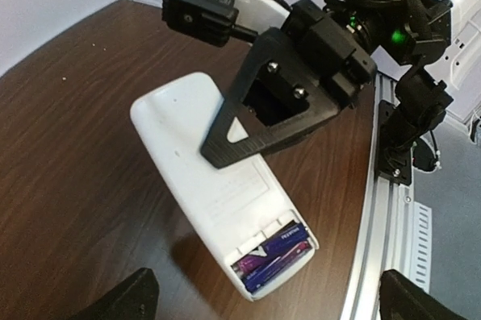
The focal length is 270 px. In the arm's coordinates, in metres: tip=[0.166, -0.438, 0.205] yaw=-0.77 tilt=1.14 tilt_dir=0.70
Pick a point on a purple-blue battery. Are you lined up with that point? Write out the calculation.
Purple-blue battery: at (255, 280)
Where the gripper would land if lowered vertically: (248, 304)
Error right in the image ≈ 0.002 m
Error up in the image ≈ 0.012 m
Image right, in the arm's axes = (cos(yaw), sin(yaw)) = (cos(-0.77), sin(-0.77)) = (0.718, -0.696)
Image up, in the arm's axes = (-sin(yaw), cos(yaw)) = (0.696, 0.718)
Move = error right * image right + error up * image up = 0.002 * (0.718, -0.696) + 0.012 * (0.696, 0.718) = (0.010, 0.007) m
New position = tip + move = (0.166, -0.438) + (0.010, 0.007) = (0.176, -0.431) m
Distance to move = sqrt(0.010^2 + 0.007^2) = 0.012 m
Lined up (within 0.02 m)? 0.012 < 0.02, so yes
